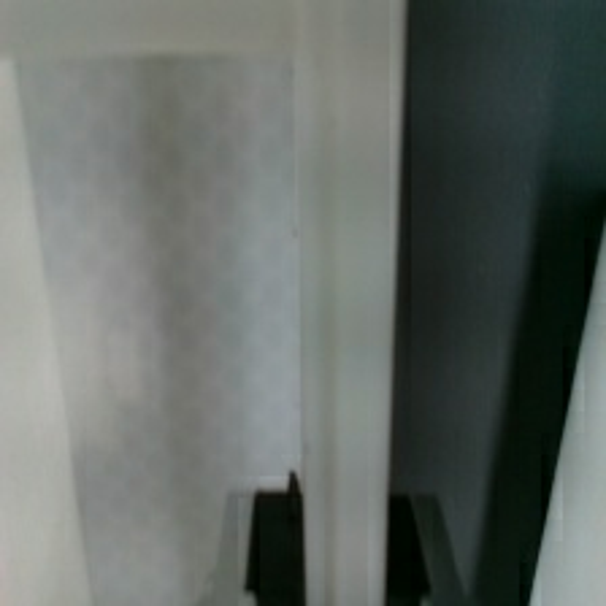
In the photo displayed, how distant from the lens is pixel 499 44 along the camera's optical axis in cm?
10.2

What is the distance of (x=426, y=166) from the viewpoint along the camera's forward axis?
4.22 inches

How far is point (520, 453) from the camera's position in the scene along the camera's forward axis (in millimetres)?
126

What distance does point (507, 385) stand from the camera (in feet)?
0.398

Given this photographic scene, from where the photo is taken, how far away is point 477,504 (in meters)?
0.129

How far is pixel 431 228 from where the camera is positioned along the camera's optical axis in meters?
0.111

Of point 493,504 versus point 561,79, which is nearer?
point 561,79

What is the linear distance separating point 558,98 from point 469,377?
0.046 meters

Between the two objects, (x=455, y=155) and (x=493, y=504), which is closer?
(x=455, y=155)

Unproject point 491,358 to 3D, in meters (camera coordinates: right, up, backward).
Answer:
(0.051, -0.009, -0.119)

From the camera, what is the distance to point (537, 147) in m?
0.108

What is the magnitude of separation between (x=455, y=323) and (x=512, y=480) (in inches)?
1.42

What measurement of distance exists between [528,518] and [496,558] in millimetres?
12

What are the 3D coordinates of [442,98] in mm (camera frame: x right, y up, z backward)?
(33, 27, -104)

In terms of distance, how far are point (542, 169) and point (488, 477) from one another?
0.171ft

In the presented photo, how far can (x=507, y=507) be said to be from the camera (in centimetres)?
13.0

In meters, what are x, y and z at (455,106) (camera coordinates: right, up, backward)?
(0.036, 0.026, -0.105)

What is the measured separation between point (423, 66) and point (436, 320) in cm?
3.8

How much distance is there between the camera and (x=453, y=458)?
0.125 meters

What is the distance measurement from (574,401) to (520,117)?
5.1 cm
